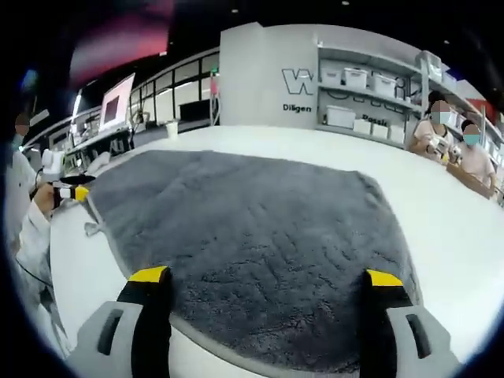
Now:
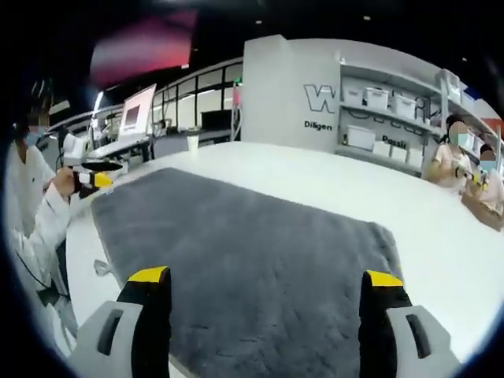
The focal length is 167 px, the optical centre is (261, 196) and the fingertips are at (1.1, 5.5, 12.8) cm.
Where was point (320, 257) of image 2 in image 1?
[307, 195]
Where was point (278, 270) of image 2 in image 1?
[266, 205]
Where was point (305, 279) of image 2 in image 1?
[294, 211]
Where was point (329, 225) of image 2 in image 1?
[314, 173]
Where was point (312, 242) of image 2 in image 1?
[298, 185]
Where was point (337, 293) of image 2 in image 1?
[328, 219]
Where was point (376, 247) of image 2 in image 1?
[361, 187]
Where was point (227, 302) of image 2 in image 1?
[217, 230]
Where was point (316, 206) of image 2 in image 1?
[300, 161]
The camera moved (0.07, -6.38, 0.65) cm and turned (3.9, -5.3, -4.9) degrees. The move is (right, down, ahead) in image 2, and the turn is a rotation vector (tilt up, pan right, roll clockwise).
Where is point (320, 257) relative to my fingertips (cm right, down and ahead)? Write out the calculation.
Same point in image 1: (307, 195)
Lens distortion: too large to triangulate
Depth by eye ≈ 20.3 cm
Right of the camera ≈ 7.9 cm
Down from the camera ≈ 8.1 cm
Offset = (right, down, depth) - fingertips = (7.9, 8.1, 20.3) - (1.1, 5.5, 12.8) = (6.8, 2.6, 7.5) cm
Would the fingertips close on that exact spot? no
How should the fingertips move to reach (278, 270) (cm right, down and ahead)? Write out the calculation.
Same point in image 1: (266, 205)
Lens distortion: too large to triangulate
Depth by eye ≈ 18.4 cm
Right of the camera ≈ 2.0 cm
Down from the camera ≈ 8.8 cm
Offset = (right, down, depth) - fingertips = (2.0, 8.8, 18.4) - (1.1, 5.5, 12.8) = (0.9, 3.3, 5.6) cm
Would the fingertips close on that exact spot? no
